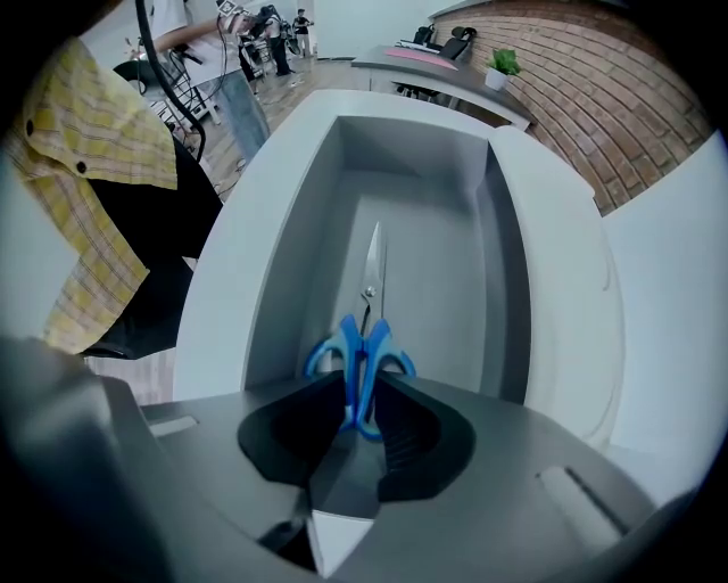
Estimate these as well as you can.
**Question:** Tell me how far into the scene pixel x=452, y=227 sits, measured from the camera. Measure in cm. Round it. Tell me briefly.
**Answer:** From the lens, pixel x=452, y=227 is about 13 cm away.

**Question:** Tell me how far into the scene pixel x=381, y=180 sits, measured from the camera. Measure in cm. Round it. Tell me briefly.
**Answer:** Pixel x=381, y=180 is at a depth of 14 cm.

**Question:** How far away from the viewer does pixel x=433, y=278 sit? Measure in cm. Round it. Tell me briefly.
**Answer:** The depth of pixel x=433, y=278 is 12 cm.

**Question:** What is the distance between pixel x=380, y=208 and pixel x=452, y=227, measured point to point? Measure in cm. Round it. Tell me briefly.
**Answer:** The real-world distance between pixel x=380, y=208 and pixel x=452, y=227 is approximately 6 cm.

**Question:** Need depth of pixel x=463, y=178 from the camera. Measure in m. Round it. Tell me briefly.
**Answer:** Looking through the camera, pixel x=463, y=178 is about 0.13 m away.

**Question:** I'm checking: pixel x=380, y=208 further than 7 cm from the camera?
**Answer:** Yes

